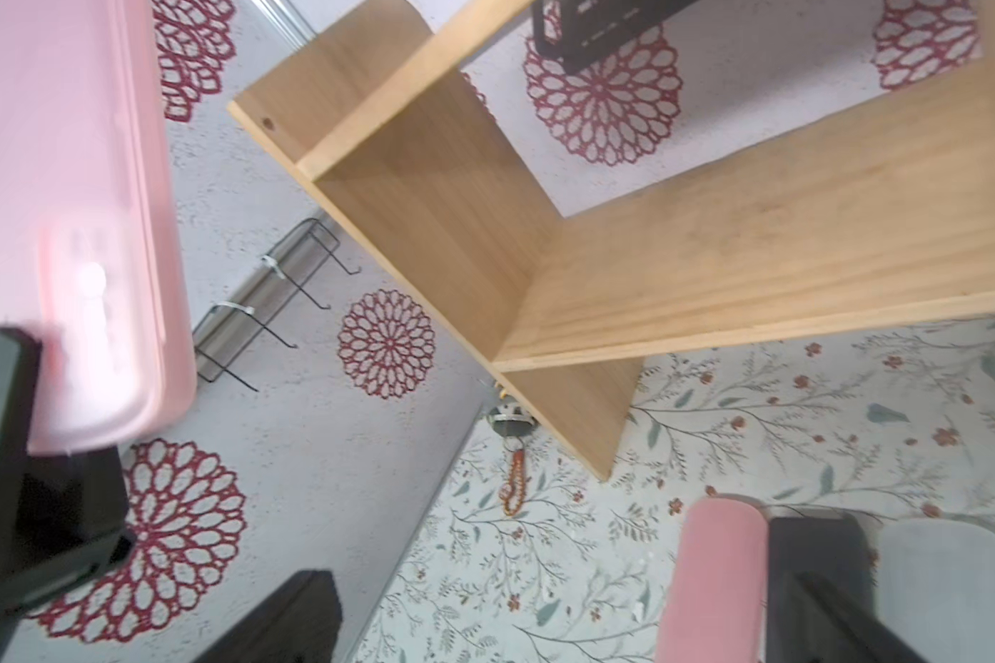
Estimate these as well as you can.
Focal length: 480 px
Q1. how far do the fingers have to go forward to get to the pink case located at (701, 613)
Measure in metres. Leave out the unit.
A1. 0.201

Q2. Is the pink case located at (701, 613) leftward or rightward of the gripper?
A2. right

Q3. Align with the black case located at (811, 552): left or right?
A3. right

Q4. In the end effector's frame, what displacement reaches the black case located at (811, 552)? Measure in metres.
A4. 0.198 to the right, 0.227 down and 0.202 forward

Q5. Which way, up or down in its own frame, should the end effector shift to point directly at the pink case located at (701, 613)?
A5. down

